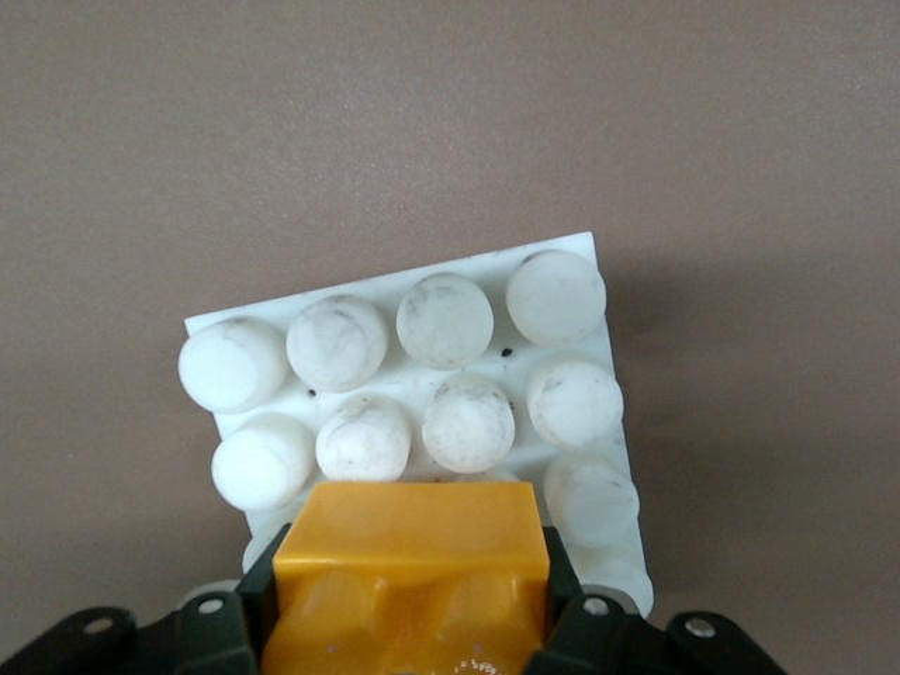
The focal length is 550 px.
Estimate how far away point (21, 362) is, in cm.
17.9
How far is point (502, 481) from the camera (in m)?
0.157
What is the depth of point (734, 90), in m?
0.159
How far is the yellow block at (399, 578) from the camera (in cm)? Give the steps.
Real size ≈ 6.2 cm
Edges: (276, 578), (547, 578)
Size in the image = 547 - 276 = 271 px
Depth = focal length × real size / size in the image = 550 × 6.2 / 271 = 12.6 cm
